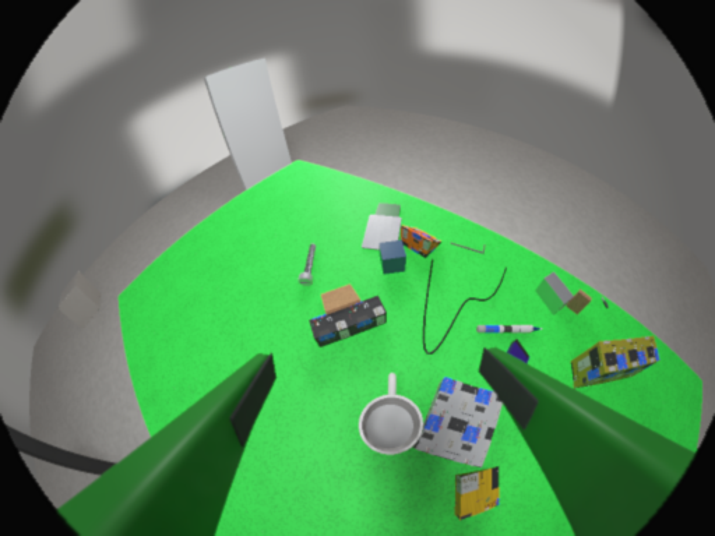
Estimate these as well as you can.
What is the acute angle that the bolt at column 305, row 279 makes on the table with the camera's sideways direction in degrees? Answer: about 88°
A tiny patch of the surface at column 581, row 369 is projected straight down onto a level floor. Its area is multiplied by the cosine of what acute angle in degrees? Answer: about 90°
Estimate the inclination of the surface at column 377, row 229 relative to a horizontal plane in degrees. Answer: about 11°
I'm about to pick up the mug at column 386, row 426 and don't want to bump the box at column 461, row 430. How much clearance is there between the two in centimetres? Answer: about 0.7 cm
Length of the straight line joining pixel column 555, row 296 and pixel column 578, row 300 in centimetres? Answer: about 6.8 cm
